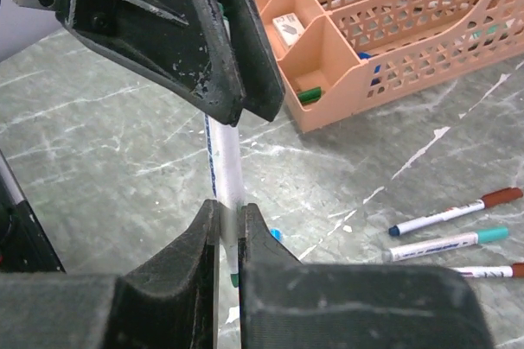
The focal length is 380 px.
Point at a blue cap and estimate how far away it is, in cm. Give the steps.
Location: (495, 233)
Edge pixels: (478, 237), (508, 232)
Size in pixels = √((508 − 478)² + (237 − 232)²) = 30 px
True size ≈ 2.9 cm
Distance = focal length × true size ÷ size in pixels = 380 × 2.9 ÷ 30 = 36.7 cm
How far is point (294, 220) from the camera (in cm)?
39.7
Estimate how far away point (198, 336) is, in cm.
8.7
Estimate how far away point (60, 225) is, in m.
0.420
